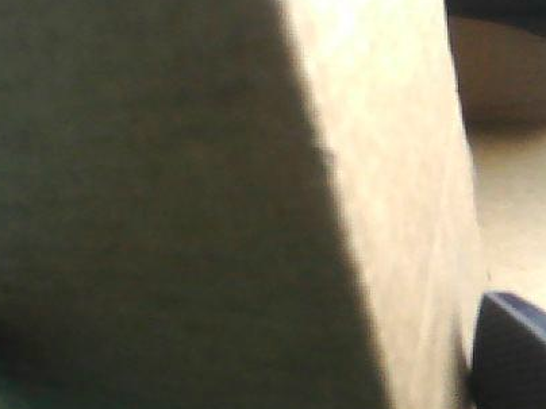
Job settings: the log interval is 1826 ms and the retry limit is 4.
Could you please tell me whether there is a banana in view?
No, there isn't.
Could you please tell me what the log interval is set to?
The log interval is set to 1826 ms.
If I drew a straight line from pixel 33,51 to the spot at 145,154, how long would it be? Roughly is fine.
0.02 m
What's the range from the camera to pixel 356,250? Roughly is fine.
0.08 m
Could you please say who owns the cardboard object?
The photo can't show that.
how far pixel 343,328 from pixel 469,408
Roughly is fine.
0.06 m
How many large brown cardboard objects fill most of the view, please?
There is one large brown cardboard object.
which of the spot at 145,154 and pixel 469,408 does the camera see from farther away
pixel 469,408
